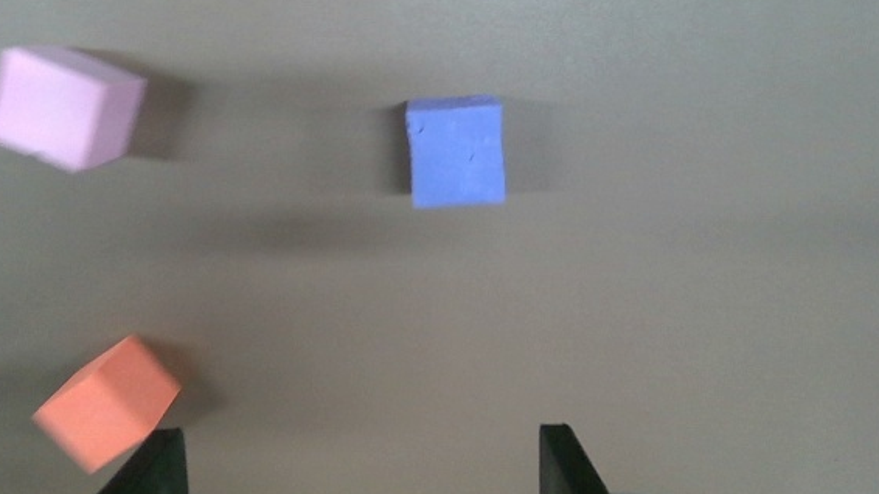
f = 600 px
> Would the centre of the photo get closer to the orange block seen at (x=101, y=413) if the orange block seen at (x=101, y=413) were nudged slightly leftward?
No
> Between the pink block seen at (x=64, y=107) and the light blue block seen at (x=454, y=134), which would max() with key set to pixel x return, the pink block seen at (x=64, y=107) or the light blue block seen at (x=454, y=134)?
The light blue block
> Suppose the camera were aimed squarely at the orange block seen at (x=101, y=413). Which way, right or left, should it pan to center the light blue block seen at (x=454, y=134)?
Right
